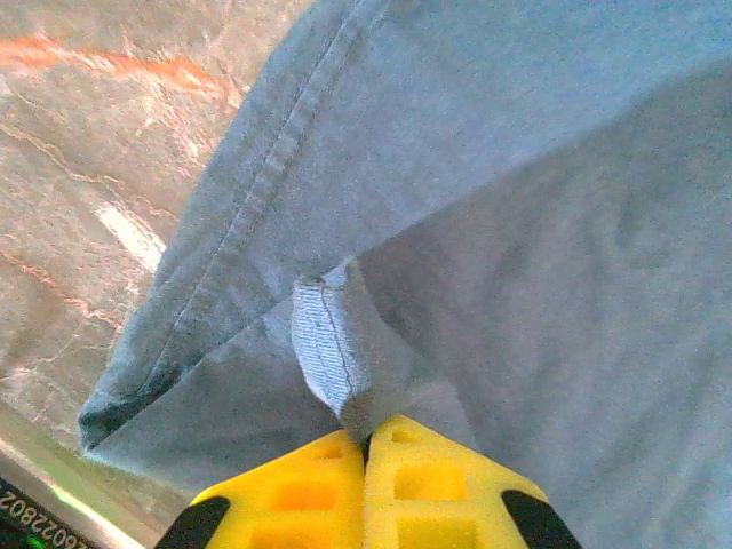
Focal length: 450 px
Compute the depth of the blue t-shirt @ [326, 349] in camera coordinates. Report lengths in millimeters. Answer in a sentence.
The distance from the camera to the blue t-shirt @ [326, 349] is 90 millimetres.
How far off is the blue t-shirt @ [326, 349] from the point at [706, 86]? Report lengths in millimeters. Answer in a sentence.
Measured point to point, the point at [706, 86] and the blue t-shirt @ [326, 349] are 150 millimetres apart.
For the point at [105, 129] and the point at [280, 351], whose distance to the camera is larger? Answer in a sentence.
Of the two, the point at [105, 129] and the point at [280, 351], the farther is the point at [280, 351].
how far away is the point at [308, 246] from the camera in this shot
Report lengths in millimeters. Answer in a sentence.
The point at [308, 246] lies at roughly 142 millimetres from the camera.
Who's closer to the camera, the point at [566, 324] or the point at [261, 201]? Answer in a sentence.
Checking the point at [566, 324] against the point at [261, 201], the one with less depth is the point at [261, 201].
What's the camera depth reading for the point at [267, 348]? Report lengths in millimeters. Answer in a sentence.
Along the camera's viewing axis, the point at [267, 348] is 146 millimetres out.
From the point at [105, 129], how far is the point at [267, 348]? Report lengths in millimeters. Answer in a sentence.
The distance of the point at [105, 129] from the point at [267, 348] is about 79 millimetres.
